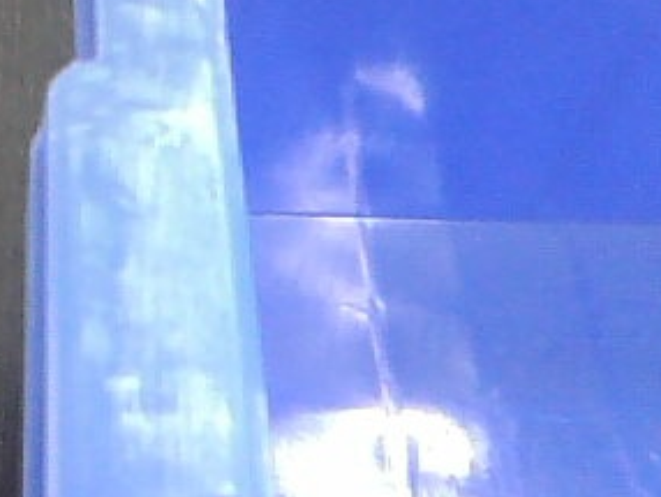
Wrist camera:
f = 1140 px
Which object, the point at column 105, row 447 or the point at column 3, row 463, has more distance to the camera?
point at column 3, row 463
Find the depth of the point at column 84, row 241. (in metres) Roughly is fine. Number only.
0.11
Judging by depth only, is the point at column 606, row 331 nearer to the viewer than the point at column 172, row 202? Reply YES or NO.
NO.
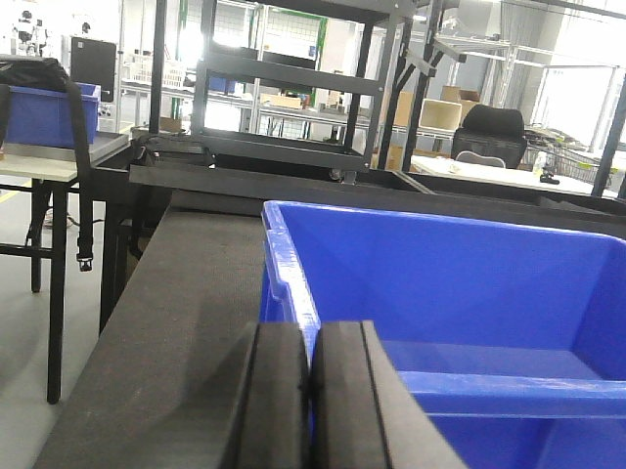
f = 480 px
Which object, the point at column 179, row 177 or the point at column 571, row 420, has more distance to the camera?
point at column 179, row 177
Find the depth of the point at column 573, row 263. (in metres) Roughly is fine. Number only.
0.62
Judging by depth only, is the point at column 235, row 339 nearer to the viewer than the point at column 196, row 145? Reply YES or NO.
YES.
